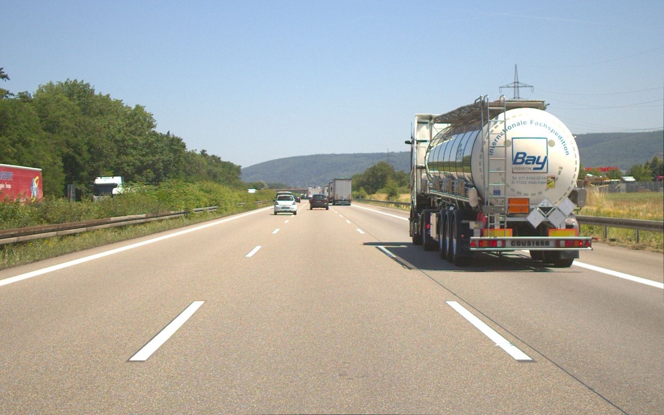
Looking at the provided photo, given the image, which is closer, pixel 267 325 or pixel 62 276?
pixel 267 325

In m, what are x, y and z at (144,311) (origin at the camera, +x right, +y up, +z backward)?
(-2.39, -1.39, -15.24)

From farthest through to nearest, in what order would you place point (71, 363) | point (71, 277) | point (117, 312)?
1. point (71, 277)
2. point (117, 312)
3. point (71, 363)

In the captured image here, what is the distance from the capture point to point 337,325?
45.2 ft

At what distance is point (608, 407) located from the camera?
8477 millimetres

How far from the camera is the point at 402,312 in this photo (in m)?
15.2

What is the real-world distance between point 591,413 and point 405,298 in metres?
9.07

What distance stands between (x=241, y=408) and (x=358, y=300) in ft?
28.3

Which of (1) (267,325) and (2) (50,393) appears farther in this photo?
(1) (267,325)

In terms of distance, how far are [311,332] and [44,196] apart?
72.3 ft

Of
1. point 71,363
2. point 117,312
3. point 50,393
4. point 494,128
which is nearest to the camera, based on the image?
point 50,393

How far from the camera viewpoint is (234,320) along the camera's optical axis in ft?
47.2

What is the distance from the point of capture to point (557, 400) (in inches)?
347

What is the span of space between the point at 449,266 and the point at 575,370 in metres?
14.7

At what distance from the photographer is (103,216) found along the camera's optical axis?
37692 mm

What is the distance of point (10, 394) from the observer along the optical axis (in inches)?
358

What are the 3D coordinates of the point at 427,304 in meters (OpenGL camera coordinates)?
(1.35, -1.38, -16.32)

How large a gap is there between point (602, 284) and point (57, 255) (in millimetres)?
13115

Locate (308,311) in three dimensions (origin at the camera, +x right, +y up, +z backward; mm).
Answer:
(-281, -1399, -15431)

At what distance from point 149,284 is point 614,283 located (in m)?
7.90

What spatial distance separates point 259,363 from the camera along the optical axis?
1062cm

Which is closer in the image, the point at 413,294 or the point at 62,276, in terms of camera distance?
the point at 413,294

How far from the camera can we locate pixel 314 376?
996cm
